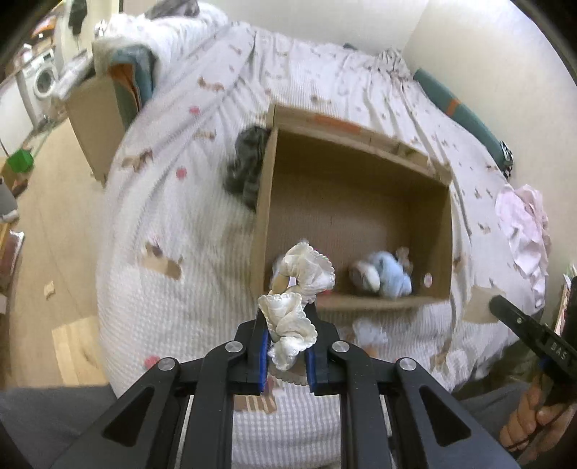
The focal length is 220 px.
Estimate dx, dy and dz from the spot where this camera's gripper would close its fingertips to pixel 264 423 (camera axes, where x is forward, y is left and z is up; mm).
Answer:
(61, 24, -165)

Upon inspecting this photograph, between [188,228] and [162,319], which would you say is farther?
[188,228]

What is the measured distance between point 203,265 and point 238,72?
617 mm

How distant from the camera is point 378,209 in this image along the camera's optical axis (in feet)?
1.15

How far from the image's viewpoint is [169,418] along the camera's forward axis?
0.05 metres

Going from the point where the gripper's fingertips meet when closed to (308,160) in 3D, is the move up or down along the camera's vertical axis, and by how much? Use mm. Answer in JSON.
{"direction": "up", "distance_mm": 147}

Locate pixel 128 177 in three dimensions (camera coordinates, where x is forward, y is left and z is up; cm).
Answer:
(30.9, 28.0, 12.2)

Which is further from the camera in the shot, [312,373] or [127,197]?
[127,197]

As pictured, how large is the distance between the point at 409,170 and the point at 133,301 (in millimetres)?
410

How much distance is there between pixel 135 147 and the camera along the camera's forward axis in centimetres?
32.6

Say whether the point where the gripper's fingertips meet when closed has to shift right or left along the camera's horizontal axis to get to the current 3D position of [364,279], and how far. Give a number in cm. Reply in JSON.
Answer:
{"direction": "right", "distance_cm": 10.3}

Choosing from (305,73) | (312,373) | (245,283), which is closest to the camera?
(312,373)

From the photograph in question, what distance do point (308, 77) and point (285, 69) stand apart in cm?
9.4

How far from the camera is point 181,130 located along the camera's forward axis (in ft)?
1.20

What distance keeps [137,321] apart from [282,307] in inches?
9.16

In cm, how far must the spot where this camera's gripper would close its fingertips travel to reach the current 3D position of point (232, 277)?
16.7

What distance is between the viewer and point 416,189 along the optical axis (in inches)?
12.36

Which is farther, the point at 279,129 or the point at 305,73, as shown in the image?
the point at 305,73

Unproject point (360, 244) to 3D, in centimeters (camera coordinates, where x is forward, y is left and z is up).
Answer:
(33.5, -11.6, 0.1)

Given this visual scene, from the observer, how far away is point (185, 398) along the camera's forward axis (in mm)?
64

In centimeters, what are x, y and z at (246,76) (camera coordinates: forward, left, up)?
(56.0, 12.9, 54.9)

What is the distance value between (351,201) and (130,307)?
0.36 metres

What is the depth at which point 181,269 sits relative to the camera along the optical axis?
264 mm

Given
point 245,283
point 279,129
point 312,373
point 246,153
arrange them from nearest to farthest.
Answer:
point 312,373
point 279,129
point 245,283
point 246,153

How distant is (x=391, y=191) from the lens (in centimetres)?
34.0

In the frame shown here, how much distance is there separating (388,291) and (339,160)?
185mm

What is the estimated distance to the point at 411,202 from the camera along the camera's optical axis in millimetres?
359
